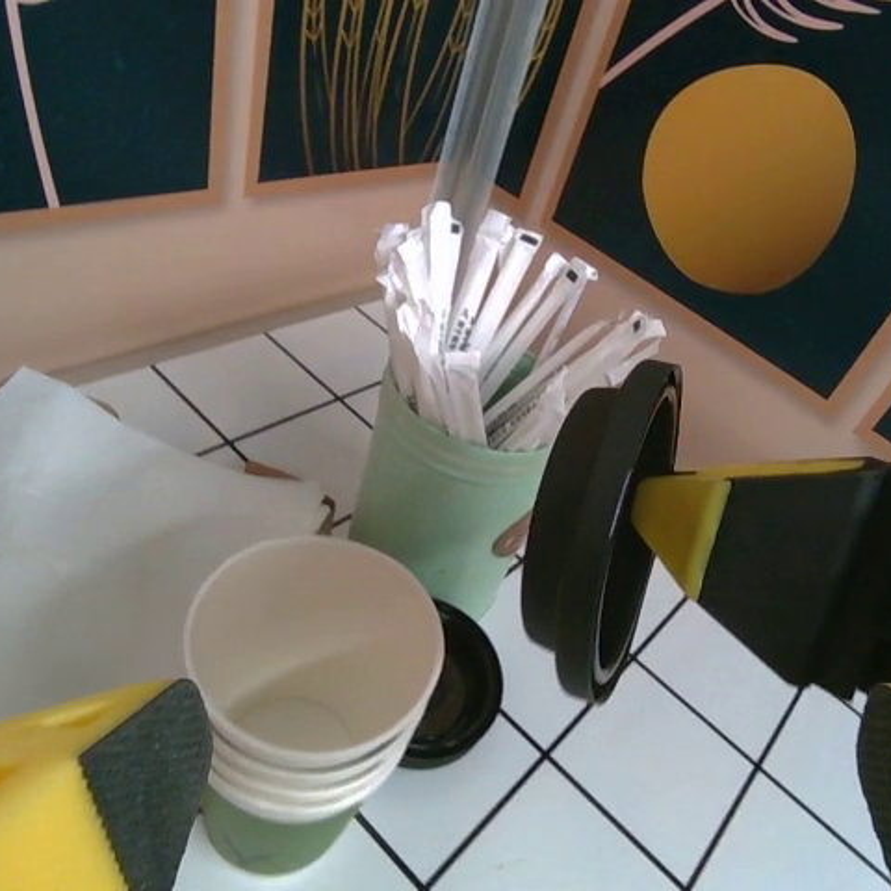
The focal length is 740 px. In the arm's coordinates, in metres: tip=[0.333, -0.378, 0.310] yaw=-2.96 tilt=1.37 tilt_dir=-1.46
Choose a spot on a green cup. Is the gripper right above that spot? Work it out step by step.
Green cup: pixel (446, 502)
Spot straight below the gripper: below the image
Gap right in the image: about 0.015 m
Gap up in the image: about 0.227 m
Image right, in the arm's axes = (cos(yaw), sin(yaw)) = (cos(-2.96), sin(-2.96)) = (-0.984, -0.181)
Image up, in the arm's axes = (-sin(yaw), cos(yaw)) = (0.181, -0.984)
Move = gap right * image right + gap up * image up = 0.015 * (-0.984, -0.181) + 0.227 * (0.181, -0.984) = (0.026, -0.226) m
New position = tip + move = (0.333, -0.378) + (0.026, -0.226) = (0.359, -0.604) m
Distance to move = sqrt(0.026^2 + (-0.226)^2) = 0.227 m
Lined up (within 0.02 m)? 0.227 >= 0.02, so no
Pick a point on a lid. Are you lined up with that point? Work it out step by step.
Lid: pixel (466, 697)
Spot straight below the gripper: below the image
Gap right in the image: about 0.054 m
Gap up in the image: about 0.177 m
Image right, in the arm's axes = (cos(yaw), sin(yaw)) = (cos(-2.96), sin(-2.96)) = (-0.984, -0.181)
Image up, in the arm's axes = (-sin(yaw), cos(yaw)) = (0.181, -0.984)
Move = gap right * image right + gap up * image up = 0.054 * (-0.984, -0.181) + 0.177 * (0.181, -0.984) = (-0.021, -0.184) m
New position = tip + move = (0.333, -0.378) + (-0.021, -0.184) = (0.312, -0.562) m
Distance to move = sqrt((-0.021)^2 + (-0.184)^2) = 0.185 m
Lined up (within 0.02 m)? 0.185 >= 0.02, so no
